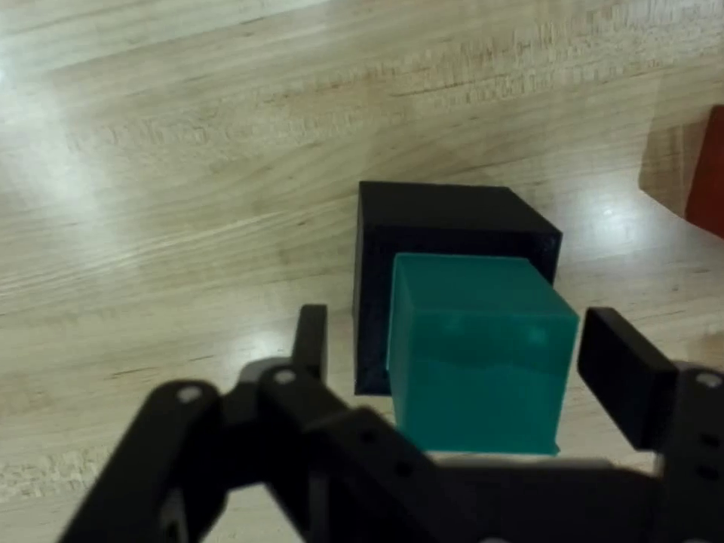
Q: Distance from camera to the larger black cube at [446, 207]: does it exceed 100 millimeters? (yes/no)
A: Yes
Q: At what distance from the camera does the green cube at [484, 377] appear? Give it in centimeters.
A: About 14.3 centimeters.
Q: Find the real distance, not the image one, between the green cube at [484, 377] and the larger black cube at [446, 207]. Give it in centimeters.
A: Straight line: 8.2 centimeters.
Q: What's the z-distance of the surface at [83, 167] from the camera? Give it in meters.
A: Approximately 0.242 meters.
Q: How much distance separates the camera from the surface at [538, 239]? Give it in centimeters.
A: 18.0 centimeters, roughly.
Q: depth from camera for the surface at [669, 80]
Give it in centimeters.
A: Approximately 23.0 centimeters.
